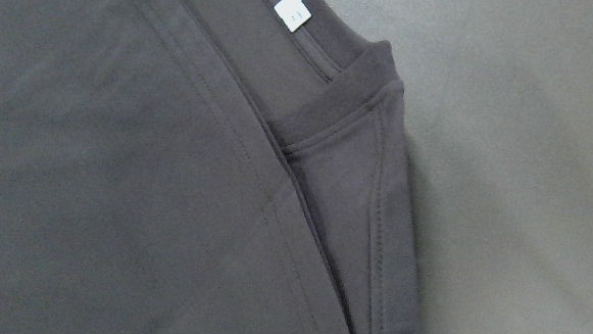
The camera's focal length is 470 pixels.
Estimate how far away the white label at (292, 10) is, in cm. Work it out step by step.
Real span ≈ 1.3 cm
Opposite edges: (282, 18), (302, 3)
Span in the image = √((302 − 282)² + (18 − 3)²) = 25 px
Depth = focal length × real span ÷ span in the image = 470 × 1.3 ÷ 25 = 24.4 cm
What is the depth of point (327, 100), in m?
0.229
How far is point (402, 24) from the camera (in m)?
0.230
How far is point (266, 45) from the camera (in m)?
0.245
